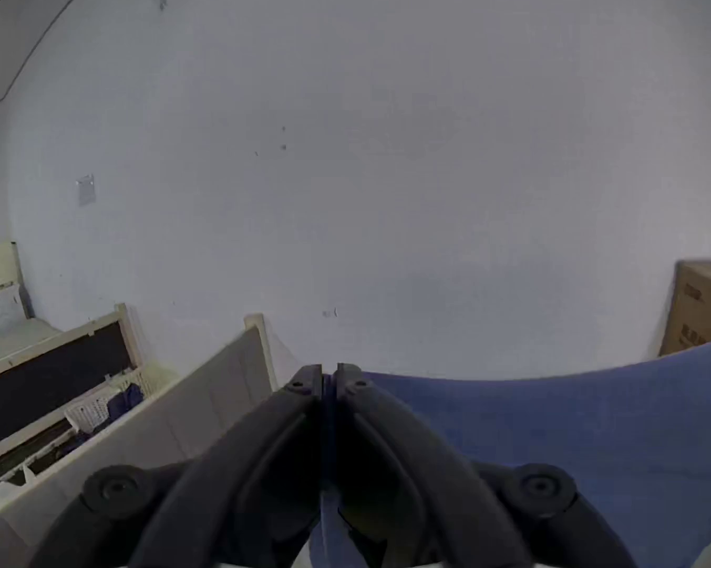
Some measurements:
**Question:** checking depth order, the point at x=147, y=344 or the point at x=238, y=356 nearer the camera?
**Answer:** point at x=238, y=356

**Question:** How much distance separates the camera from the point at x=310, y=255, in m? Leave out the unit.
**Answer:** 0.938

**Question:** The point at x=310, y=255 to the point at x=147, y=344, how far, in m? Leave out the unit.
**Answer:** 1.064

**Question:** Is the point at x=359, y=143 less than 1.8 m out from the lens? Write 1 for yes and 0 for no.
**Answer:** 1

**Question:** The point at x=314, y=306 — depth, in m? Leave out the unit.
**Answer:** 0.992

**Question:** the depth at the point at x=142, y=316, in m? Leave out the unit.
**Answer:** 1.232

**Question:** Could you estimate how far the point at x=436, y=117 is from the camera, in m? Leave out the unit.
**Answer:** 0.726

